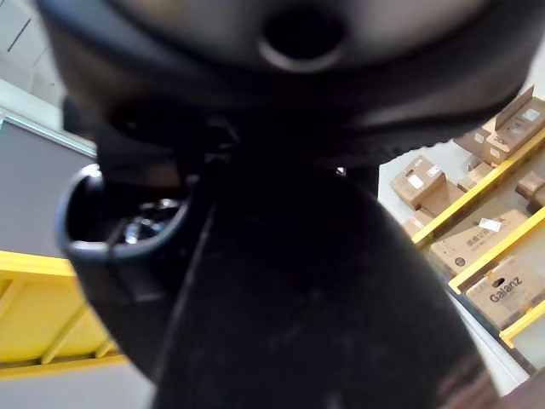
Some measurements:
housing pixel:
(x=298, y=290)
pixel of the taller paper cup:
not in view
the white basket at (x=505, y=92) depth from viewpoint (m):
not in the image
